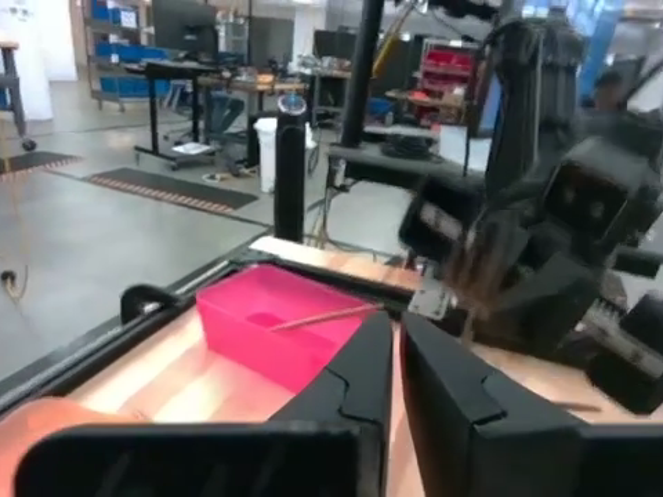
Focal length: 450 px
### Distance, the spot at x=481, y=83 to the spot at x=183, y=164 in metres? A rough figure will do. Leave out the unit.
4.1

### Give me the range from the camera to the spot at x=481, y=83. Answer in metres. A rough figure will do. Leave out the unit.
0.7

### The spot at x=188, y=358 is how far from the camera in metres? A rough figure will do. Leave out the unit.
0.5

### Calculate the distance from the spot at x=412, y=113 to the spot at x=205, y=160. Answer in metres. A rough figure will do. Leave out the unit.
2.7

### So how far away from us is the spot at x=152, y=213 in this picture in metres? A rough figure will do. Leave out the unit.
3.3

### I want to know how far the spot at x=412, y=113 is from the camera. Answer in metres. A rough figure will do. Leave out the unit.
5.7

